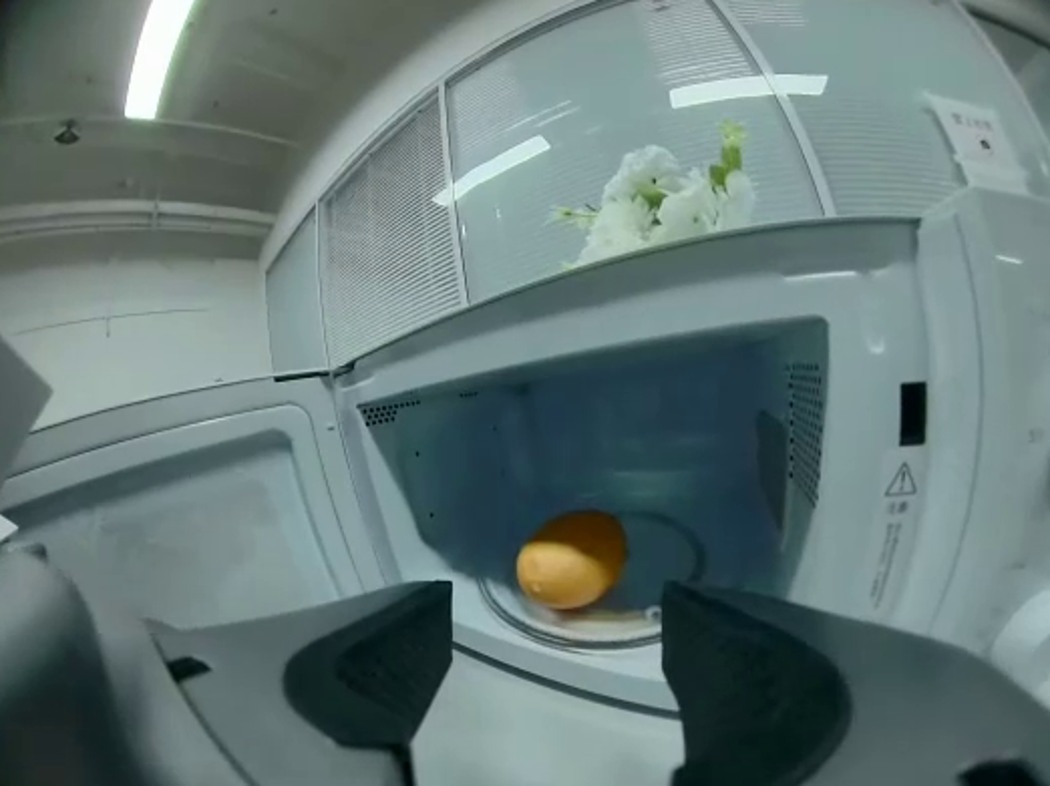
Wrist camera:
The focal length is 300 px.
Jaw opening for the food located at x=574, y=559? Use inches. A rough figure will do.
around 3 in
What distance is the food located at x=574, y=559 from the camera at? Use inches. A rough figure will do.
around 7 in
